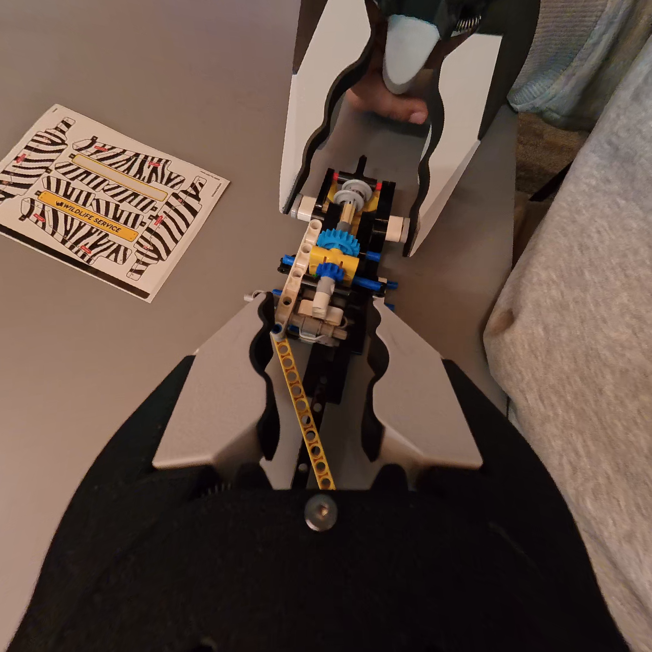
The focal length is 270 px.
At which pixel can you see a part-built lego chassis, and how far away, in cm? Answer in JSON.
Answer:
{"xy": [335, 254], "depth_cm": 13.4}

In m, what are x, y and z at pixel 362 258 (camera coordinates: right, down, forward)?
(0.021, -0.038, 0.155)

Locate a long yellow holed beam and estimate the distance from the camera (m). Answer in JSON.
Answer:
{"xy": [303, 413], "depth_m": 0.142}

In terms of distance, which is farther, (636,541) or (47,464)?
(47,464)

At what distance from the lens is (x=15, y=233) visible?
180 millimetres

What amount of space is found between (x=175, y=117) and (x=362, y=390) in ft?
0.824

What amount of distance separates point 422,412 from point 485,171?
0.784ft

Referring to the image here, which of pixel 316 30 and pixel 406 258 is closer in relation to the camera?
pixel 316 30

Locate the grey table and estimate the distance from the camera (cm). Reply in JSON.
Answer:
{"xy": [141, 53], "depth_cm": 22.7}

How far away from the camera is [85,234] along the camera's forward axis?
0.184 metres

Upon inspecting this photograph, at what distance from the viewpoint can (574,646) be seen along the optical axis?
3.7 centimetres

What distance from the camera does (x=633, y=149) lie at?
16.0cm

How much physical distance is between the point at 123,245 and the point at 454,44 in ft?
0.776

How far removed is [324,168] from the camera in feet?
0.701

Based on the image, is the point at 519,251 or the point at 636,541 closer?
the point at 636,541

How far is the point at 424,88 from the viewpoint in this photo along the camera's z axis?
0.190 metres

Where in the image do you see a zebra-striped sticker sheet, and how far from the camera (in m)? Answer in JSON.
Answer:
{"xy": [102, 201], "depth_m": 0.191}

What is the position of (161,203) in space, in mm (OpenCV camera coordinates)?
(-117, -87, 194)

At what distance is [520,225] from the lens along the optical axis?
0.740 ft

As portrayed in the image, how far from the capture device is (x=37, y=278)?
0.174 meters

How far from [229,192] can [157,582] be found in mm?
216
